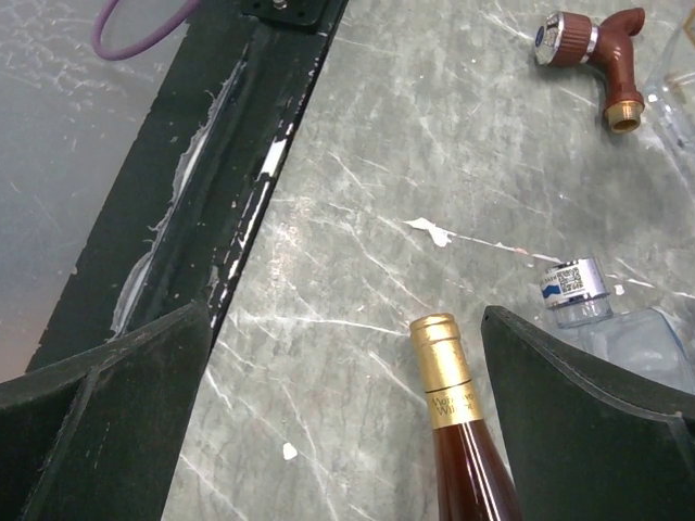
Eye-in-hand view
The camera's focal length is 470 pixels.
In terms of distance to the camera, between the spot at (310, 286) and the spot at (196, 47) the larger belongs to the spot at (196, 47).
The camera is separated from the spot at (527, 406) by 10.7 centimetres.
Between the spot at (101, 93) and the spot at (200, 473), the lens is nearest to the spot at (200, 473).
